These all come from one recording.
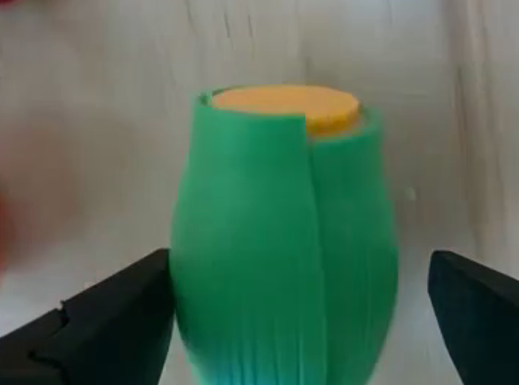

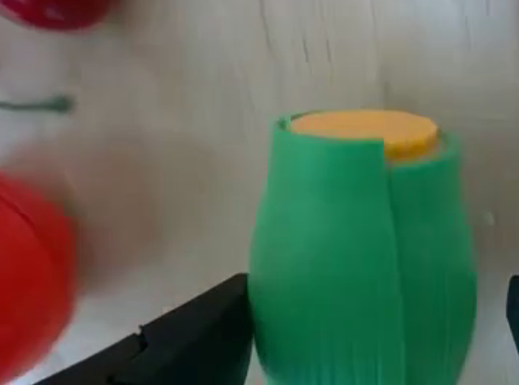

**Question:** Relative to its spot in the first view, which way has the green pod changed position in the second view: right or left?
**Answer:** right

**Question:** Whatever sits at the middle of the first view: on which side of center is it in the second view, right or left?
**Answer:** right

